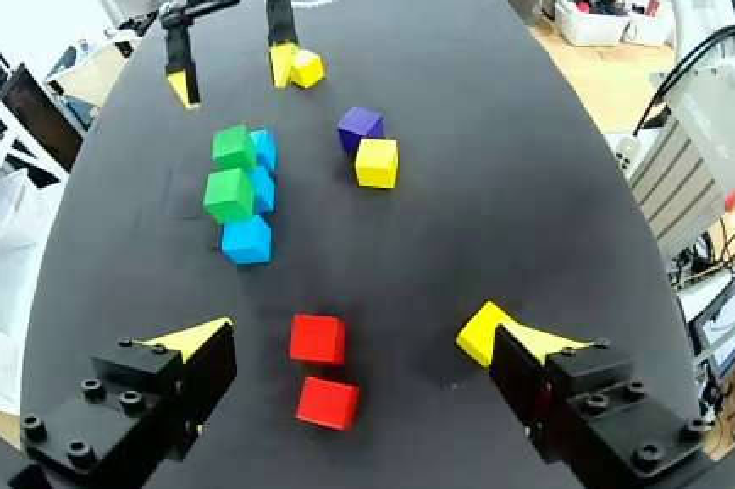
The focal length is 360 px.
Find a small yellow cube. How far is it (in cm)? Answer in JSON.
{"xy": [376, 154], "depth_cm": 29.2}
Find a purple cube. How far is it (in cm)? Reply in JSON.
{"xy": [363, 124], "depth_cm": 31.2}
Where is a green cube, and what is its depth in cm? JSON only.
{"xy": [231, 192], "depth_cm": 25.5}
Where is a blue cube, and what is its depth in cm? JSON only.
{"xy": [246, 239], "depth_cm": 26.6}
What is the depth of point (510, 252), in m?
0.260
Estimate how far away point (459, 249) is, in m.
0.268
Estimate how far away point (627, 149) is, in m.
0.512
